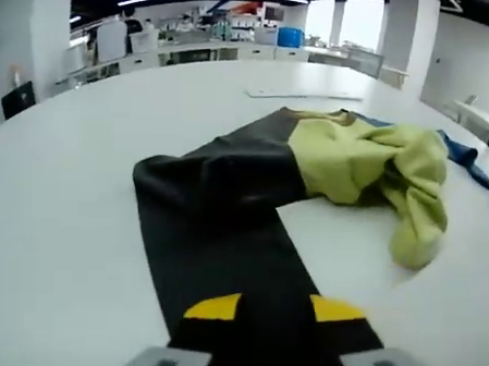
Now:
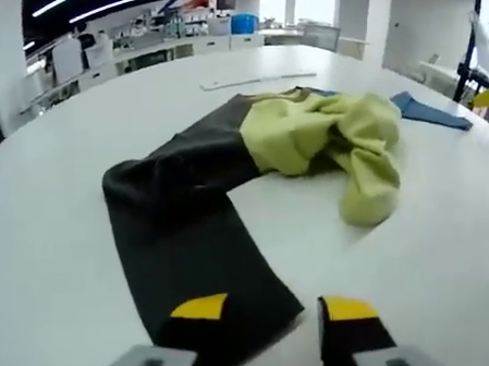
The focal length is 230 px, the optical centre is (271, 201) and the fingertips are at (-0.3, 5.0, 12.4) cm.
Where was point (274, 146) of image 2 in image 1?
[329, 170]
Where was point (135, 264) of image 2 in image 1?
[162, 267]
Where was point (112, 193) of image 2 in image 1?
[144, 186]
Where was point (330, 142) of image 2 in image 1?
[383, 175]
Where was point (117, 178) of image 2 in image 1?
[150, 171]
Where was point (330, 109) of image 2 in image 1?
[384, 140]
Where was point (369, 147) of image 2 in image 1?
[427, 189]
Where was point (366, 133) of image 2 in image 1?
[423, 173]
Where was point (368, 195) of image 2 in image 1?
[424, 239]
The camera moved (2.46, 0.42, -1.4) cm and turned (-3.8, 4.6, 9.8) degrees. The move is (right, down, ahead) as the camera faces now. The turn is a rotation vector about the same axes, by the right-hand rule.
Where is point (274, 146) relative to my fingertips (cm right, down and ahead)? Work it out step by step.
In image 1: (329, 170)
Lens distortion: small
With the camera's turn undone = (329, 170) rotated by (3.8, -4.6, -9.8) degrees = (303, 147)
Parallax in x = 303 - 274 = 29 px
Pixels from centre = 303 - 271 = 32 px
Depth = (focal length · move right - pixels from centre · move ahead) / parallax = (230 · 2.46 - 32 · (-1.4)) / 29 = (565.8 - (-44.8)) / 29 = 610.6 / 29 = 21.1 cm
Right of the camera ≈ 0.3 cm
Down from the camera ≈ -5.2 cm
Offset = (right, down, depth) - fingertips = (0.3, -5.2, 21.1) - (-0.3, 5.0, 12.4) = (0.6, -10.2, 8.7) cm
Would the fingertips close on that exact spot? no
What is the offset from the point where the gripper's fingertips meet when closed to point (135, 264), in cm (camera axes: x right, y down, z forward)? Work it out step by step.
In image 1: (162, 267)
Lens distortion: too large to triangulate
Depth ≈ 14.2 cm
Right of the camera ≈ -9.9 cm
Down from the camera ≈ 4.5 cm
Offset = (right, down, depth) - fingertips = (-9.9, 4.5, 14.2) - (-0.3, 5.0, 12.4) = (-9.6, -0.5, 1.8) cm
Would the fingertips close on that exact spot? no
